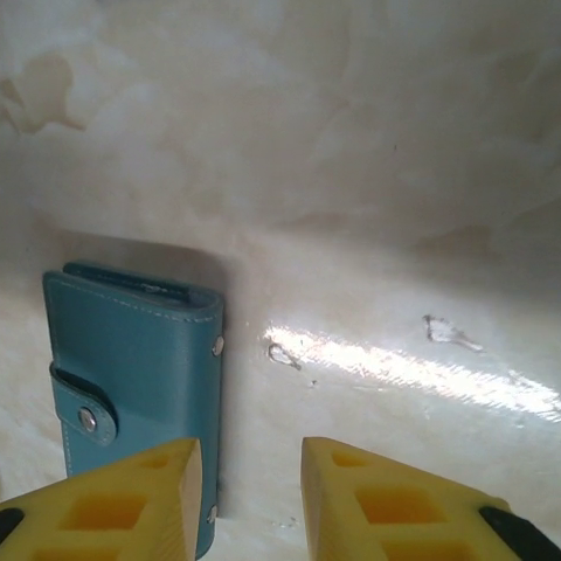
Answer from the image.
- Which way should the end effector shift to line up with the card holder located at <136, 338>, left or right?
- Left.
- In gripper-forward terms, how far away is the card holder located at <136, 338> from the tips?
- I'd say 6.0 cm.
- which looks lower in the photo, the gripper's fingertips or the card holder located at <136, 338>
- In the photo, the gripper's fingertips appear lower than the card holder located at <136, 338>.
